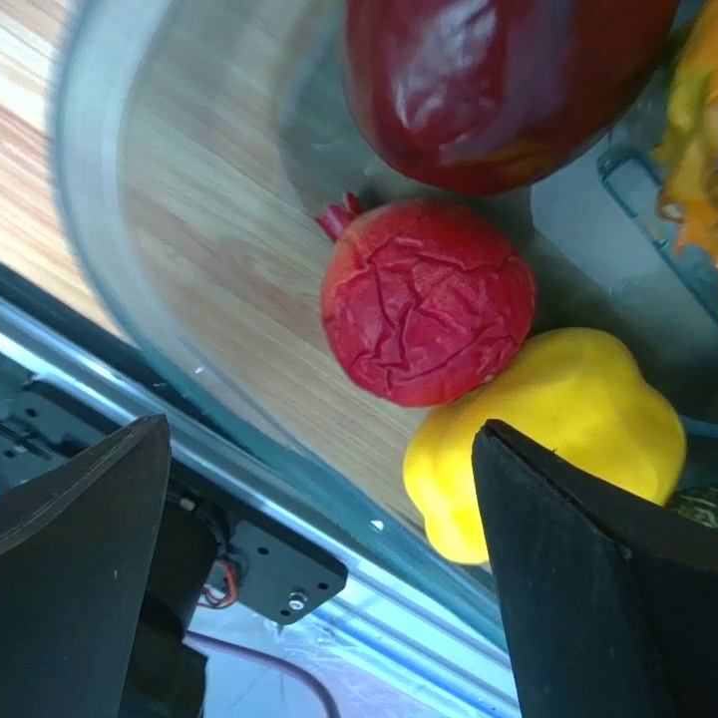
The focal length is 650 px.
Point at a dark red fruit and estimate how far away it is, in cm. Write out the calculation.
Pixel: (498, 76)
Edge pixels: (347, 98), (635, 98)
Apparent span = 635 − 347 = 288 px
Real span ≈ 6.6 cm
Depth = focal length × real span / apparent span = 650 × 6.6 / 288 = 14.9 cm
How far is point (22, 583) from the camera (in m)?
0.079
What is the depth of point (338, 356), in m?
0.201
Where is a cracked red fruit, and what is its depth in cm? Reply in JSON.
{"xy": [427, 300], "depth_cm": 18.1}
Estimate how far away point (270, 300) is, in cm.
26.7
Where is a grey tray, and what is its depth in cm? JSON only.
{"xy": [94, 195], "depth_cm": 16.3}
